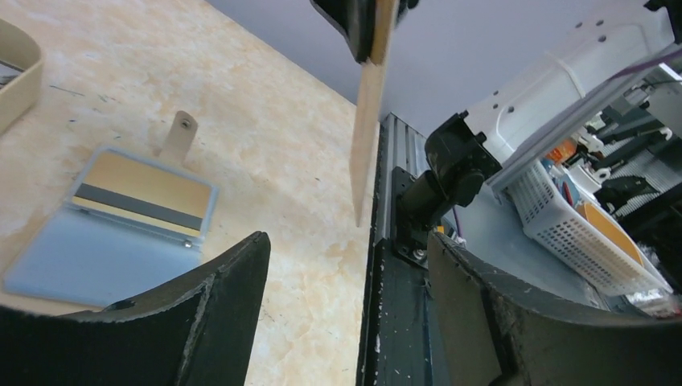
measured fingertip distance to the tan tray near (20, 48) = 308mm
